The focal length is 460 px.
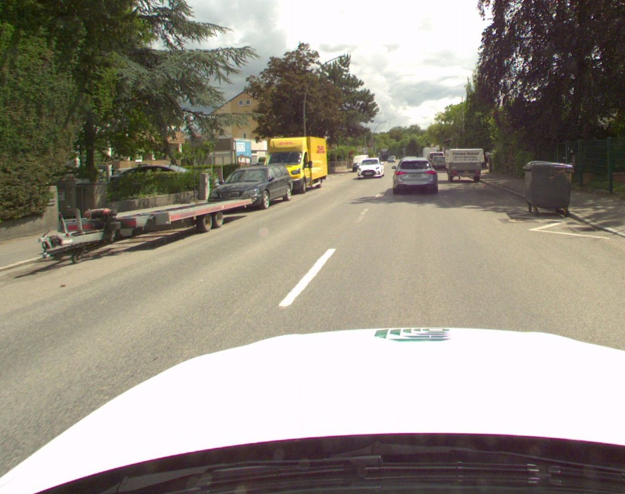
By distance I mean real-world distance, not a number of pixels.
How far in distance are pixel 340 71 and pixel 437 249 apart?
44359mm

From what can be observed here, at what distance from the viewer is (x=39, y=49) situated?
10.9 meters

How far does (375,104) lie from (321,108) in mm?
11552

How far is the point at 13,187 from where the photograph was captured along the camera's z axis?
11404 millimetres

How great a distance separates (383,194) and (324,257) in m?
11.3

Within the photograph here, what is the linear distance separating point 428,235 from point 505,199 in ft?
24.4

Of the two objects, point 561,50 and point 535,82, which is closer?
point 561,50

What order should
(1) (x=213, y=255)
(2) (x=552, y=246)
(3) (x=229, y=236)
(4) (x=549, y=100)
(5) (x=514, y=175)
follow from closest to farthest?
(2) (x=552, y=246), (1) (x=213, y=255), (3) (x=229, y=236), (4) (x=549, y=100), (5) (x=514, y=175)

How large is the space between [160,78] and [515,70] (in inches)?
584

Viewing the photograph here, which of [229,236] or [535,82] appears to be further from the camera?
[535,82]

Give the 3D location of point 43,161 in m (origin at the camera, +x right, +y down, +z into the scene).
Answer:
(-6.04, -2.06, 11.96)

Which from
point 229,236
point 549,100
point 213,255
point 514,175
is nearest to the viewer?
point 213,255

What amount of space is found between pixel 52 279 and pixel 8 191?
4.82 metres

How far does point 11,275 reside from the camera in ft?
27.5

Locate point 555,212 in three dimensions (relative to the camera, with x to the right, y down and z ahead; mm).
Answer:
(6251, -751, 11002)

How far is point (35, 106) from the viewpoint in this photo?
11.2m

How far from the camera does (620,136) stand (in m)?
18.2

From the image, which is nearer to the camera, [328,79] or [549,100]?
[549,100]

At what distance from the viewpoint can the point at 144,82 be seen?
14141 mm

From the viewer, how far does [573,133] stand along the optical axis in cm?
1569

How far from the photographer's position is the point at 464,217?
1074 centimetres

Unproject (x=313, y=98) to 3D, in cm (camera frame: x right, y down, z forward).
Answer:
(16, -1270, 3962)

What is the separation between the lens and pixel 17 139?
11033 millimetres
